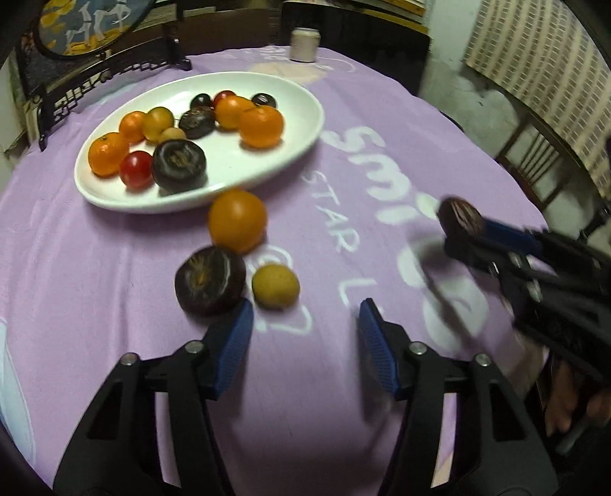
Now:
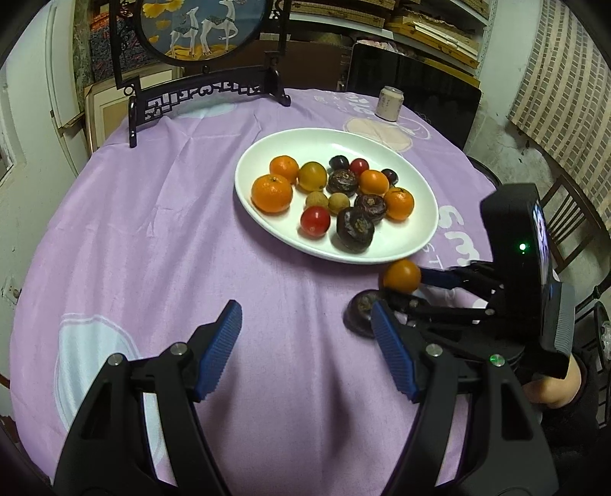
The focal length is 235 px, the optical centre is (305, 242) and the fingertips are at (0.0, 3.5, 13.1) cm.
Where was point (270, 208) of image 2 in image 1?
[103, 170]
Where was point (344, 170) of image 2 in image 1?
[197, 107]
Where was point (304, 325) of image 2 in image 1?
[108, 299]
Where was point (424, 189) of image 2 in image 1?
[309, 106]
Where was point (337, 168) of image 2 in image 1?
[193, 107]
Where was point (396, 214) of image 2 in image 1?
[254, 139]
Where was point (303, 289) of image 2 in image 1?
[117, 255]
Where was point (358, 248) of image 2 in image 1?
[180, 189]
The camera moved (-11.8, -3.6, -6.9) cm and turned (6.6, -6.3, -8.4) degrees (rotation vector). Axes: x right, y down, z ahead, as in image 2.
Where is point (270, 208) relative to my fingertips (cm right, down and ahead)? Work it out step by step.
Match in image 1: (103, 170)
Lens distortion: too large to triangulate
Depth by eye ≈ 23.7 cm
Right of the camera = (x - centre x) · depth / focal length = (270 - 305) · 23.7 / 235 = -3.5 cm
Down from the camera = (y - centre y) · depth / focal length = (208 - 242) · 23.7 / 235 = -3.4 cm
From the fingertips = (right, down, depth) - fingertips = (-3.5, -3.4, 23.7) - (0.0, 3.5, 13.1) = (-3.5, -6.9, 10.6) cm
Would the fingertips close on that exact spot? no
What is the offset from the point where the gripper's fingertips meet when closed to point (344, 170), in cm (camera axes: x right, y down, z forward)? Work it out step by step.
Match in image 1: (197, 107)
Lens distortion: too large to triangulate
Depth by eye ≈ 28.9 cm
Right of the camera ≈ 5.0 cm
Down from the camera ≈ -9.1 cm
From the fingertips = (right, down, depth) - fingertips = (5.0, -9.1, 28.9) - (0.0, 3.5, 13.1) = (5.0, -12.6, 15.8) cm
Would the fingertips close on that exact spot? no
